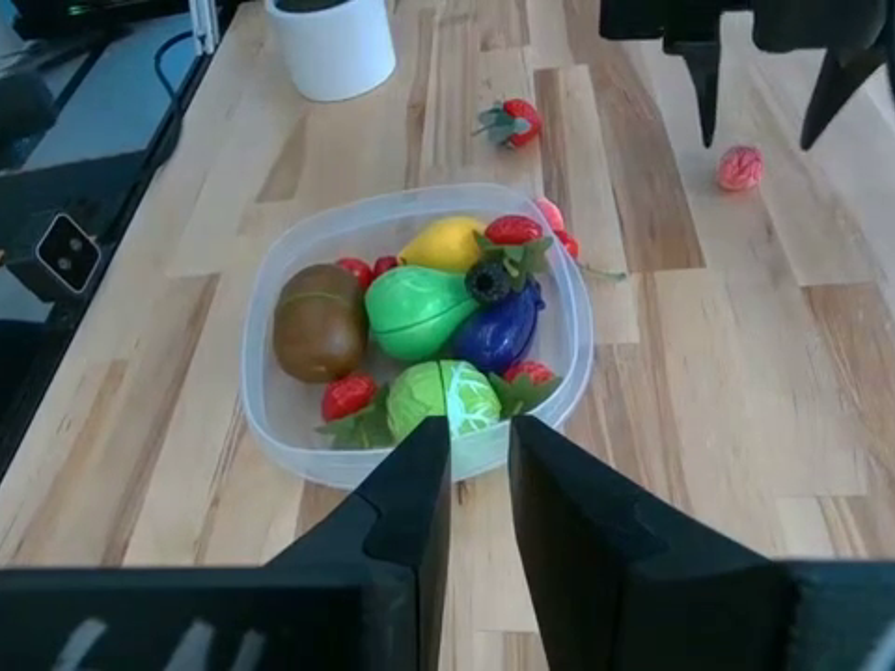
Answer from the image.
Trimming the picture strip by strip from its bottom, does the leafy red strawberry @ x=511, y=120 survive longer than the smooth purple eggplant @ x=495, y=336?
yes
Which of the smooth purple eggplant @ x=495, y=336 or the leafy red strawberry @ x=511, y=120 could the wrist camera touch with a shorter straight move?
the smooth purple eggplant
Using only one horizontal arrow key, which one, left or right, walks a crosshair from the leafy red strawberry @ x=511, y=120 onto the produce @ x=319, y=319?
left
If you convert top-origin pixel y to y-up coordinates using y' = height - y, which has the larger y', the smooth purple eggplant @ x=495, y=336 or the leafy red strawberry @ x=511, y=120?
the leafy red strawberry
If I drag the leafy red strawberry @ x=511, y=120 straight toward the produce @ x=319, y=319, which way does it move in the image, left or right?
left
